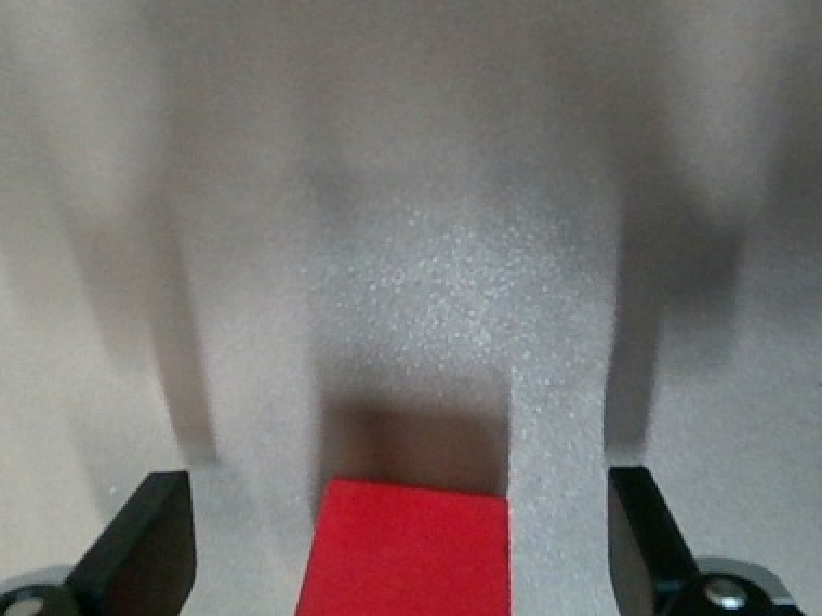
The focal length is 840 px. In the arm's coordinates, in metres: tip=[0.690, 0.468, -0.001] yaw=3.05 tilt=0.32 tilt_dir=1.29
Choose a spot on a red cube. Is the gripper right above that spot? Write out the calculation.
Red cube: pixel (409, 604)
Going straight down, the gripper lands at: (399, 493)
Offset right in the image ≈ 0.005 m
Offset up in the image ≈ 0.002 m
Image right, in the arm's axes = (cos(yaw), sin(yaw)) = (cos(3.05), sin(3.05)) = (-0.996, 0.091)
Image up, in the arm's axes = (-sin(yaw), cos(yaw)) = (-0.091, -0.996)
Move = offset right * image right + offset up * image up = 0.005 * (-0.996, 0.091) + 0.002 * (-0.091, -0.996) = (-0.005, -0.002) m
New position = tip + move = (0.690, 0.468) + (-0.005, -0.002) = (0.685, 0.466) m
Distance to move = sqrt((-0.005)^2 + (-0.002)^2) = 0.005 m
Lined up (within 0.02 m)? 0.005 < 0.02, so yes
